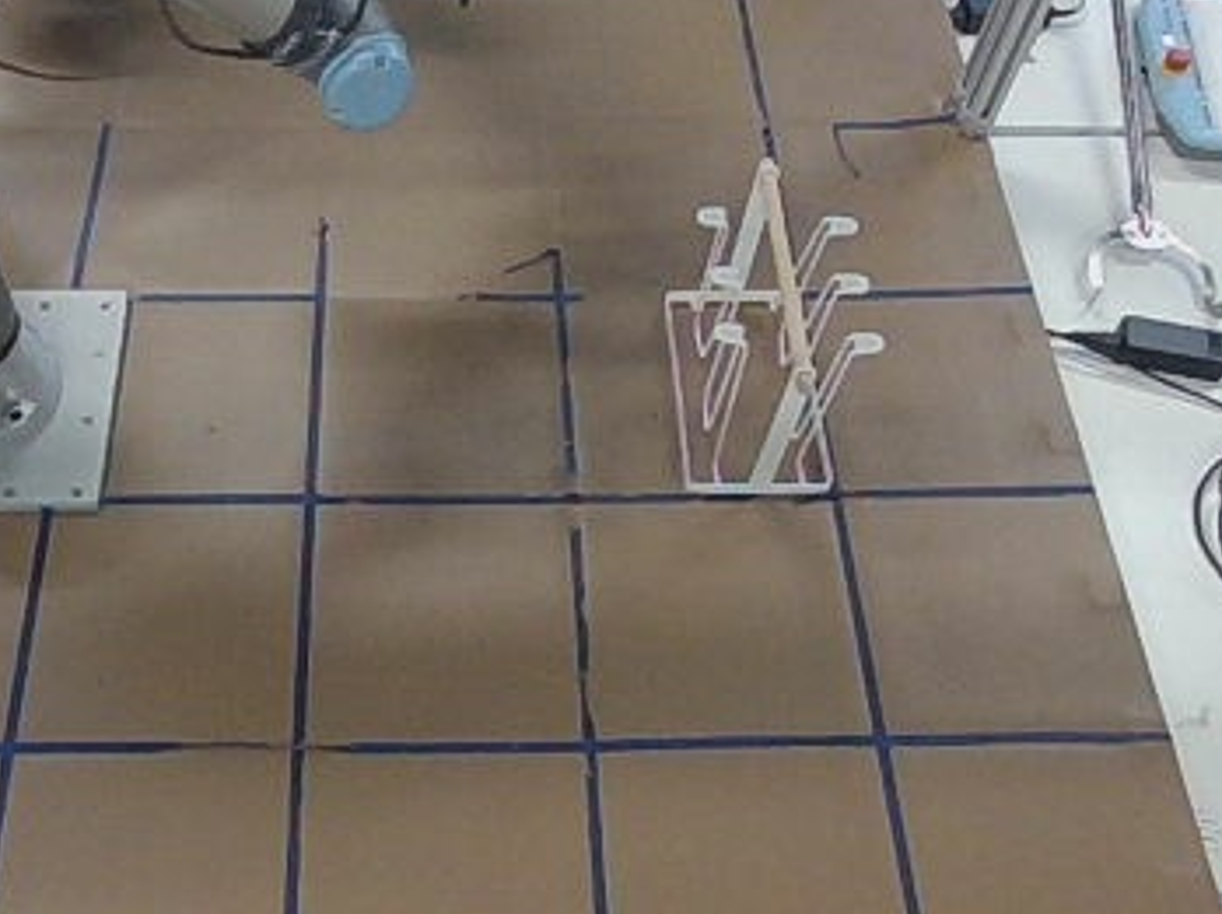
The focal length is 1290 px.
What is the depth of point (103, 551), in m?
1.158
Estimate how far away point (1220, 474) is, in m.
1.261
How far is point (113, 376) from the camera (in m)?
1.233
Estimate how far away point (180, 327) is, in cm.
128.4
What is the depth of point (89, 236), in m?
1.338
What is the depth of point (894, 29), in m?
1.490
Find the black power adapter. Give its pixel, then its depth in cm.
(1160, 344), 133.5 cm
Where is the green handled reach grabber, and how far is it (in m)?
(1143, 229), 1.413 m
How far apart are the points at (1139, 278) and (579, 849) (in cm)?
92.4
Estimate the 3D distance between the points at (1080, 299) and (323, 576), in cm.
87.9
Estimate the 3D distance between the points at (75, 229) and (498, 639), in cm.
63.9
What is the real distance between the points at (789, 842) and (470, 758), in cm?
26.0
